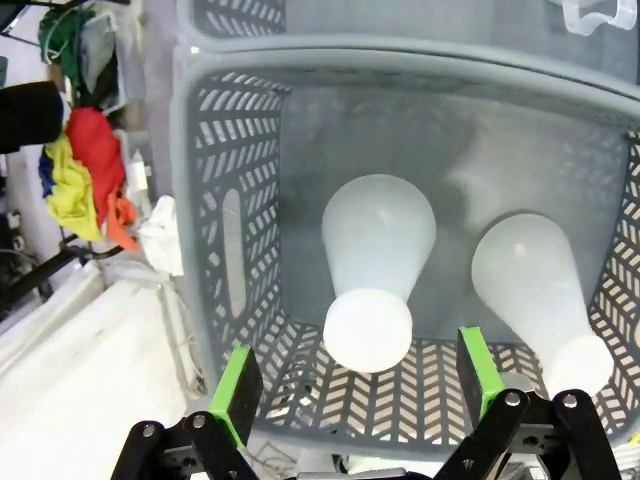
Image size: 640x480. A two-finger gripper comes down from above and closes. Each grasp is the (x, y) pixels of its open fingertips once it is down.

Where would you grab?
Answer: [[306, 323], [429, 263]]

